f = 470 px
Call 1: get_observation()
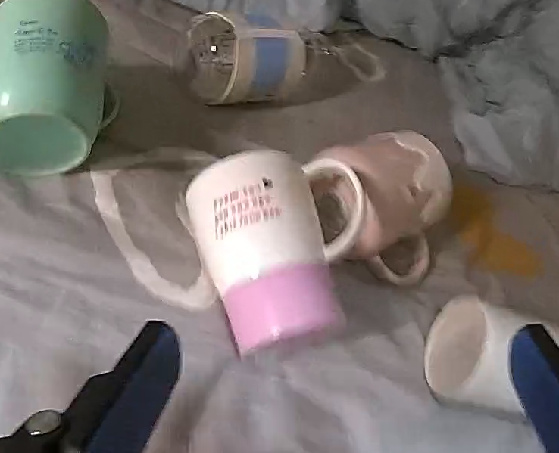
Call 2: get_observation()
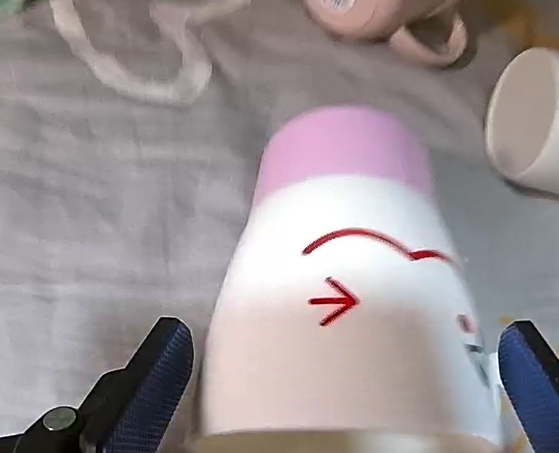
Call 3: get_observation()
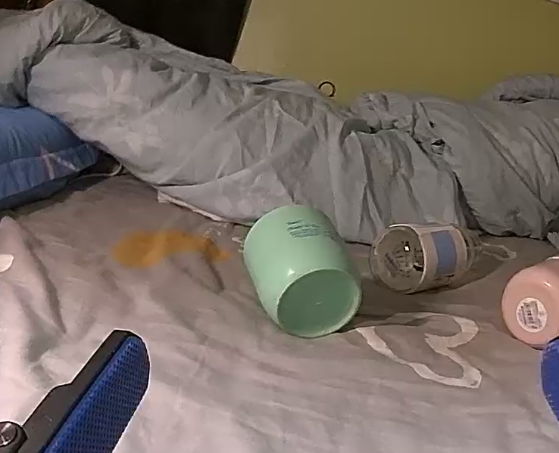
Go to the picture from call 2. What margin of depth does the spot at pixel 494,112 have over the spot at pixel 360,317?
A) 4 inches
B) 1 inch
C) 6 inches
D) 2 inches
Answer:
C)
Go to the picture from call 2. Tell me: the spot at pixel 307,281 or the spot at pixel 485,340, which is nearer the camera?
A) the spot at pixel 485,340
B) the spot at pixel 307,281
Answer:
B)
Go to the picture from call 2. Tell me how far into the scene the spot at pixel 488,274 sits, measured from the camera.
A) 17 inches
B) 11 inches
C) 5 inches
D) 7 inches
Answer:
D)
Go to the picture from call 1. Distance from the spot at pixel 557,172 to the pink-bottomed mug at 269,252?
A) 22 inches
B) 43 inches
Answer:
A)
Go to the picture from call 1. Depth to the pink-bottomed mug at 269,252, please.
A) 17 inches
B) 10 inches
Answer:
B)
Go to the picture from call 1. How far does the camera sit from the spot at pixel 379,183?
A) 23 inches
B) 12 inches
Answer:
B)
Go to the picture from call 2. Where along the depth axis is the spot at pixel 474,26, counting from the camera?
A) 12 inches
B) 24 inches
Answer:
A)
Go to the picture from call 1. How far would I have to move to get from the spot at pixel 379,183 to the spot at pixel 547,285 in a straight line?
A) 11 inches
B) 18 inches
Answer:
A)
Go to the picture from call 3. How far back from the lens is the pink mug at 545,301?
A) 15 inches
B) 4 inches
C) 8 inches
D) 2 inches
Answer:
A)
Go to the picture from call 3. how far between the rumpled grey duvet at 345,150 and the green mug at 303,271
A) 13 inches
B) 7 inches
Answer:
A)
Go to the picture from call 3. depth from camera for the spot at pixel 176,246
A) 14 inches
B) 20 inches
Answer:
B)
